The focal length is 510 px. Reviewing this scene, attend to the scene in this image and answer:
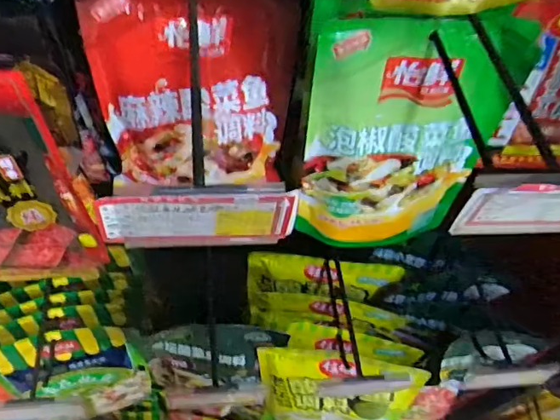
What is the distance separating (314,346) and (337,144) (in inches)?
10.85

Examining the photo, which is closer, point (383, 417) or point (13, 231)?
point (13, 231)

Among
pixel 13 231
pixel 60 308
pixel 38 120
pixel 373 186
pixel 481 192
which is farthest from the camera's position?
pixel 60 308

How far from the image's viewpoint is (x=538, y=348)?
640mm

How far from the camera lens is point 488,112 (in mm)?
463

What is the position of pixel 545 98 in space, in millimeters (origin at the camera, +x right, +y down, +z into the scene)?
(264, -110, 536)

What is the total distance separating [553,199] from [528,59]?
0.641ft

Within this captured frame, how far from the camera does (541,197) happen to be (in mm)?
269

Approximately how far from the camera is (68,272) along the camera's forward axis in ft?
1.594

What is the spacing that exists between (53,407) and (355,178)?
382mm

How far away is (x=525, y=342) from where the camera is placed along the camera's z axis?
2.116 feet

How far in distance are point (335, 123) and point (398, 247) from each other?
34.9 cm

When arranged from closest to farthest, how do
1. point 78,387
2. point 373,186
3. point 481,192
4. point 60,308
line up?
point 481,192, point 373,186, point 60,308, point 78,387

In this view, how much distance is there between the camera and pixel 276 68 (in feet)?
1.566

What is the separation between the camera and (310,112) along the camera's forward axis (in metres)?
0.466

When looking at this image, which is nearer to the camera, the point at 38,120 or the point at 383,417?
the point at 38,120

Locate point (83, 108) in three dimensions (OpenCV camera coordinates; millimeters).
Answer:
(-195, -100, 509)

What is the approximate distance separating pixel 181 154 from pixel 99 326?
244 mm

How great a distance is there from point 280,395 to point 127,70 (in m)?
0.454

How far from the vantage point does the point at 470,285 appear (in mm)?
697

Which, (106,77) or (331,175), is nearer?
(106,77)

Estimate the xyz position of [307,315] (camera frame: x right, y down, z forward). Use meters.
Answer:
(0.033, 0.129, 0.619)

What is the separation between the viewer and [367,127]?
473mm
